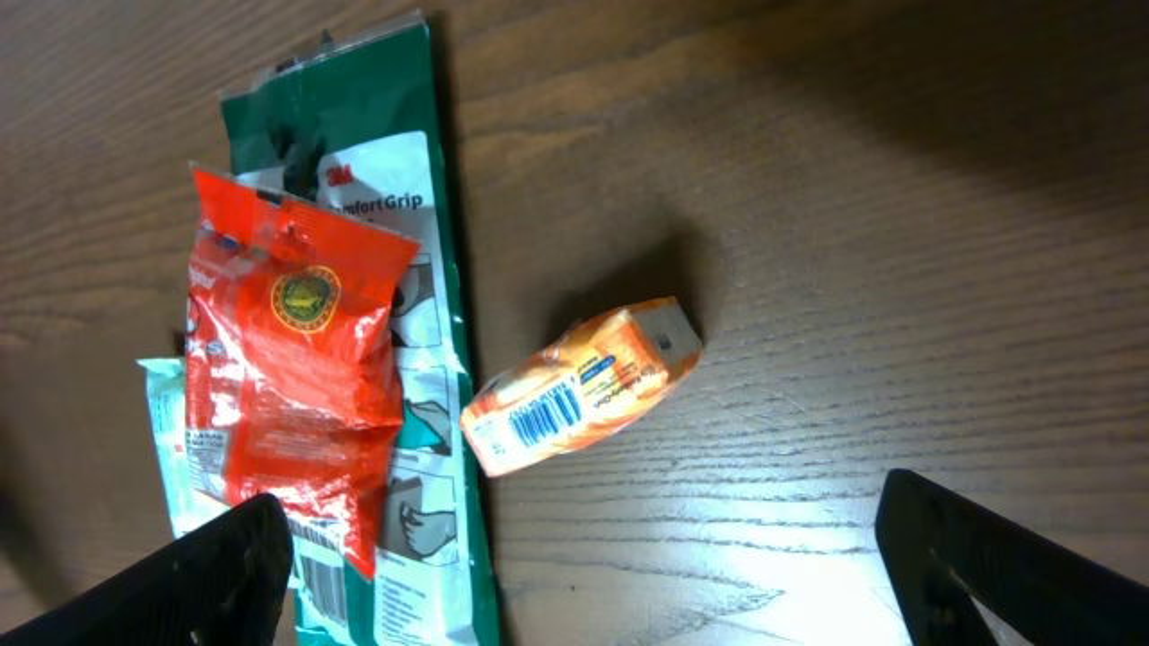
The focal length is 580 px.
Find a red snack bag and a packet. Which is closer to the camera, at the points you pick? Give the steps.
Red snack bag: at (297, 270), depth ≈ 22.3 cm
Packet: at (557, 404), depth ≈ 17.8 cm
Depths: 17.8 < 22.3
Closer to the camera: packet
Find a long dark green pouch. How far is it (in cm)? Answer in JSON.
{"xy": [333, 119], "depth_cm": 25.4}
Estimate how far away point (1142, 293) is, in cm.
15.8
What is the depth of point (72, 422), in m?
0.40
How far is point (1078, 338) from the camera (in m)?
0.17
